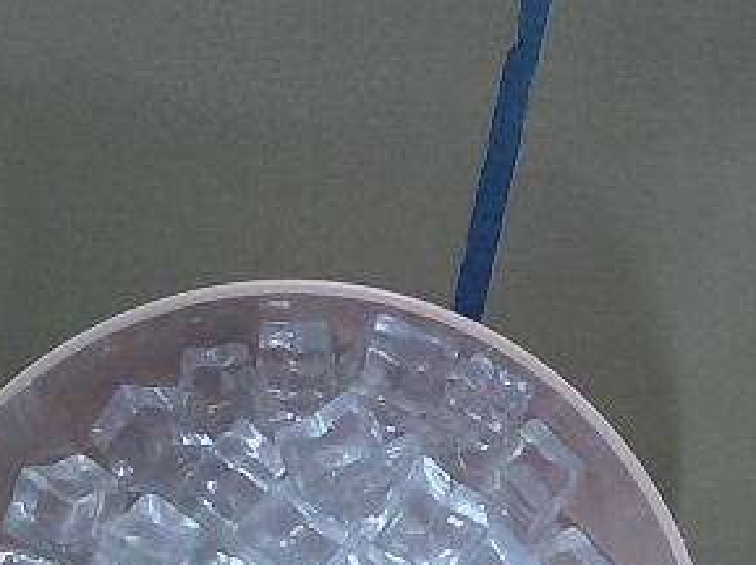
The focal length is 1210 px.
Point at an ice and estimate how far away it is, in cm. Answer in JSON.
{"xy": [64, 503], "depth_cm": 32.9}
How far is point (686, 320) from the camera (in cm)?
38.0
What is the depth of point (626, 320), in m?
0.38
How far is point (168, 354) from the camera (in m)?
0.33
